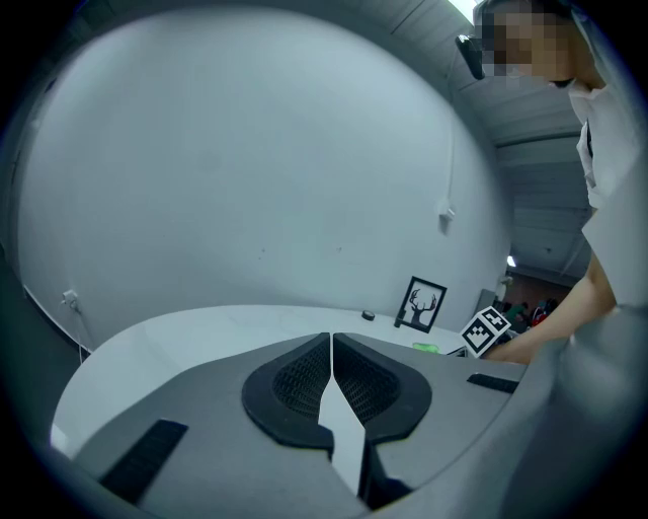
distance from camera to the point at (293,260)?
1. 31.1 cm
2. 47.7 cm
2

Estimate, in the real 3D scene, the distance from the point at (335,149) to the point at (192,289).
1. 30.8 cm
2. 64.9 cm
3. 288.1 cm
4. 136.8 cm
2

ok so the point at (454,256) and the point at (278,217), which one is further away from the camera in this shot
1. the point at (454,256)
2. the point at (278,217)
1

